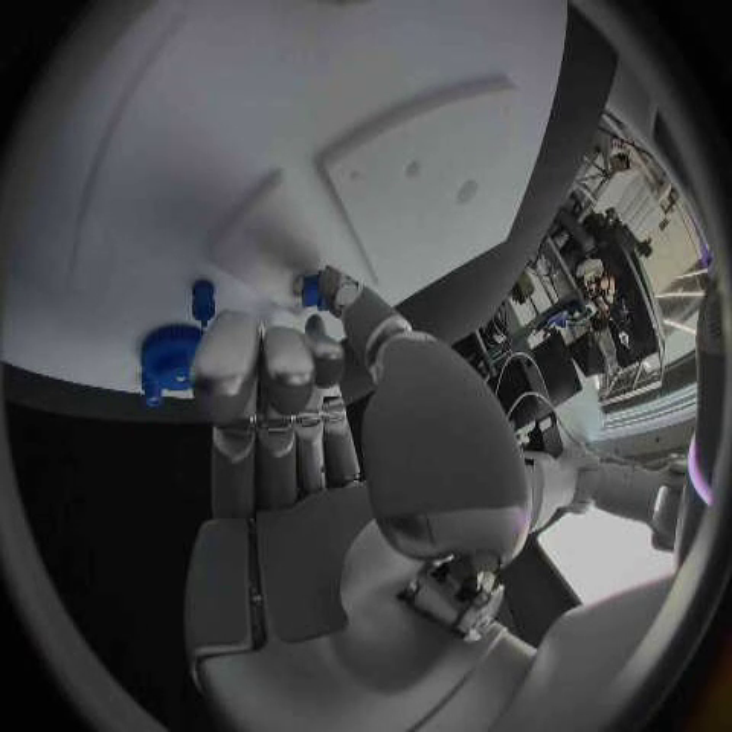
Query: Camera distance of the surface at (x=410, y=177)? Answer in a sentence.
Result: The scene depth at the surface at (x=410, y=177) is 88 mm.
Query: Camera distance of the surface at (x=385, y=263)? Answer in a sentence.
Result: The scene depth at the surface at (x=385, y=263) is 144 mm.
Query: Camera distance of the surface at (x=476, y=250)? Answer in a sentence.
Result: The scene depth at the surface at (x=476, y=250) is 179 mm.
